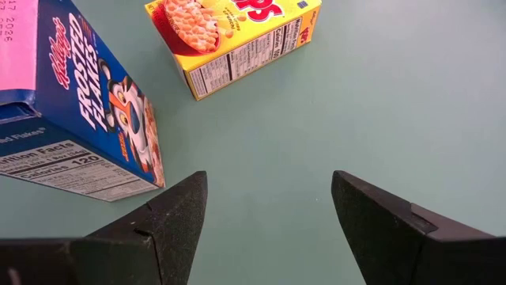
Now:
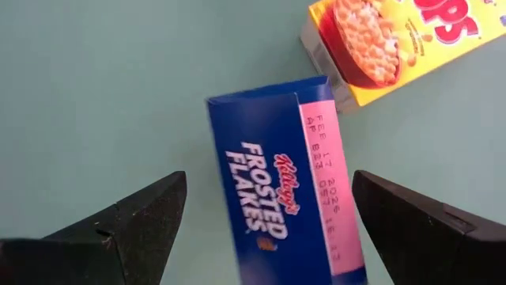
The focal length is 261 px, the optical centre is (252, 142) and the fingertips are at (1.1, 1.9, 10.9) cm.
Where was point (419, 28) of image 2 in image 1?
[235, 12]
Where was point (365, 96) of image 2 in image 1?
[189, 61]
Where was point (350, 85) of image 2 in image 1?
[176, 54]
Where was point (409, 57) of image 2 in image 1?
[226, 32]
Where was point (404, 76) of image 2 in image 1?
[223, 45]
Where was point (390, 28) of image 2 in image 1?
[211, 13]
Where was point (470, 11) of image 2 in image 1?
[274, 1]
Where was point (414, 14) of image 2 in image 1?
[230, 5]
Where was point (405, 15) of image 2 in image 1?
[223, 5]
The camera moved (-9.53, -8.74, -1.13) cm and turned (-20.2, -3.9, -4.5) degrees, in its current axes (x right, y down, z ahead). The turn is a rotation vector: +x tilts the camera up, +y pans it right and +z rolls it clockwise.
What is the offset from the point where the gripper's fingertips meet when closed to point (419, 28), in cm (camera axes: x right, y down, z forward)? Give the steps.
Match in image 1: (235, 12)
Lens distortion: small
Without the rotation = (235, 12) rotated by (20.2, 3.9, 4.5) degrees = (268, -135)
Disparity in y = -135 - 28 = -163 px
Pixels from centre = -135 - 142 = -277 px
Depth = (focal length × move down - pixels from centre × move ahead) / disparity = (261 × (-8.74) - (-277) × (-1.13)) / (-163) = (-2281.14 - 313.01) / (-163) = -2594.15 / (-163) = 15.9 cm
Right of the camera ≈ 10.3 cm
Down from the camera ≈ -7.1 cm
Offset = (right, down, depth) - fingertips = (10.3, -7.1, 15.9) - (1.1, 1.9, 10.9) = (9.2, -9.0, 5.0) cm
Between the fingers? no
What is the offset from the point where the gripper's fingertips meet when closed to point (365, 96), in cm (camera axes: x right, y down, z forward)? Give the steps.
Match in image 1: (189, 61)
Lens distortion: small
Without the rotation = (189, 61) rotated by (20.2, 3.9, 4.5) degrees = (209, -61)
Disparity in y = -61 - 96 = -157 px
Pixels from centre = -61 - 142 = -203 px
Depth = (focal length × move down - pixels from centre × move ahead) / disparity = (261 × (-8.74) - (-203) × (-1.13)) / (-157) = (-2281.14 - 229.39) / (-157) = -2510.53 / (-157) = 16.0 cm
Right of the camera = (x - centre x) × depth / focal length = (365 - 252) × 16.0 / 261 = 6.9 cm
Down from the camera = (y - centre y) × depth / focal length = (96 - 142) × 16.0 / 261 = -2.8 cm
Offset = (right, down, depth) - fingertips = (6.9, -2.8, 16.0) - (1.1, 1.9, 10.9) = (5.8, -4.7, 5.1) cm
Between the fingers? no
